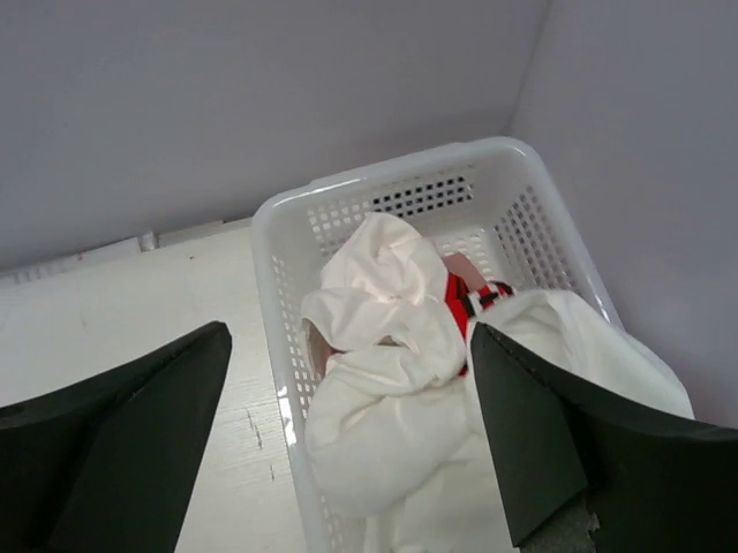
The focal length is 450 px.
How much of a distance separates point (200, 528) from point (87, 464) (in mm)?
403

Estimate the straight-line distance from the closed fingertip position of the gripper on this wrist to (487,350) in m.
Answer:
0.044

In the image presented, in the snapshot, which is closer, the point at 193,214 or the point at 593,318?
the point at 593,318

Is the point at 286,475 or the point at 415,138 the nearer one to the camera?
the point at 286,475

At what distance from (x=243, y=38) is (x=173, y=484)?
1.044ft

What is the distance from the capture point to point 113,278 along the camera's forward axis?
0.502 metres

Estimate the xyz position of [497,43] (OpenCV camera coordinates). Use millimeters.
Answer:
(109, -204, 379)

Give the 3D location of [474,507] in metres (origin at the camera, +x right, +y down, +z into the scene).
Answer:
(0.079, 0.169, 0.338)

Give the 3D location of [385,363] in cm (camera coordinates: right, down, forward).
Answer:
(1.2, 6.0, 33.7)

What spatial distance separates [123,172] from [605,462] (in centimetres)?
46.8

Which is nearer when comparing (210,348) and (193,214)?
(210,348)

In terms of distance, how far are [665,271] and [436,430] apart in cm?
18.8

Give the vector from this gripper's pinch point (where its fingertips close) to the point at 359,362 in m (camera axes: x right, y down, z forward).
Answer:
(-0.001, 0.043, 0.191)

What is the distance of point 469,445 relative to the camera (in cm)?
33.3

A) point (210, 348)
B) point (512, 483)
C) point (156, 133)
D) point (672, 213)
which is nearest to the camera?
point (512, 483)

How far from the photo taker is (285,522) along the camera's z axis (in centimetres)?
40.7

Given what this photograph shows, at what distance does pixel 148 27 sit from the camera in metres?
0.303

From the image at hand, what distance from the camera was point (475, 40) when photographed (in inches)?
14.65

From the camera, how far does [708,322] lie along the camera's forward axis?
267 mm

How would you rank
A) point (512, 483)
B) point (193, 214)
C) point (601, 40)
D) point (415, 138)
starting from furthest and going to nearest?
1. point (193, 214)
2. point (415, 138)
3. point (601, 40)
4. point (512, 483)

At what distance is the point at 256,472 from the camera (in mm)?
423

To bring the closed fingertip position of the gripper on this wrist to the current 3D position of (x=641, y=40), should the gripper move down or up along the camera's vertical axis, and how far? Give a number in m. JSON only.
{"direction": "up", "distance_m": 0.163}

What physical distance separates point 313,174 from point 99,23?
0.235 m

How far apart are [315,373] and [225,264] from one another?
19.9cm

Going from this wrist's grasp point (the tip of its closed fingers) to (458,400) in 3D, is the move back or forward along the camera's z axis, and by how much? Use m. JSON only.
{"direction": "forward", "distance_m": 0.180}

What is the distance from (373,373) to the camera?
0.335 metres

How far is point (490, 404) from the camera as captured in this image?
0.421 ft
